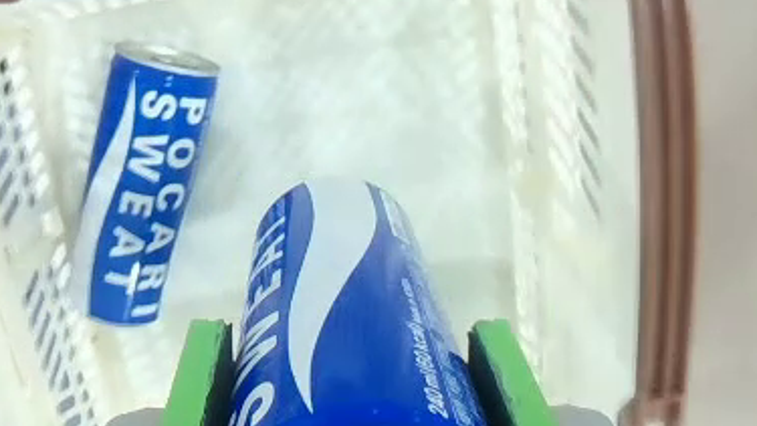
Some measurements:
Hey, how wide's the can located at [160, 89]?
Around 0.046 m, I'd say.
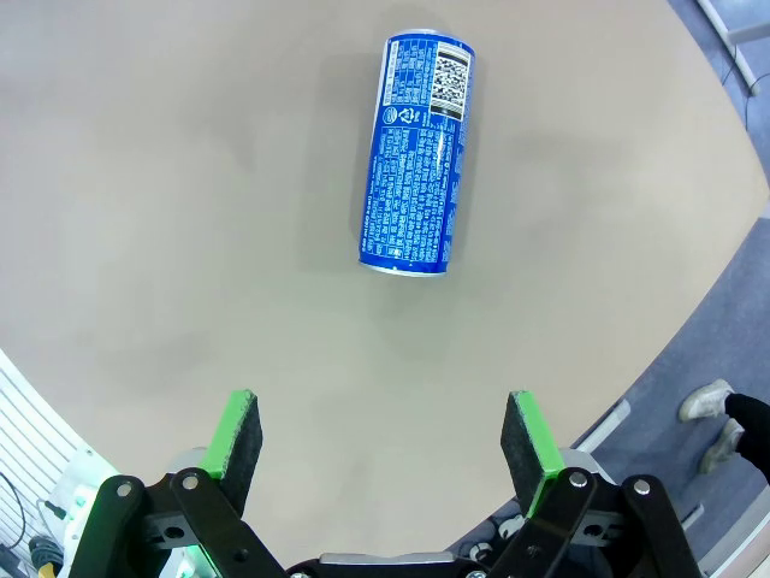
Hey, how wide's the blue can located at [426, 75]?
Around 0.050 m, I'd say.
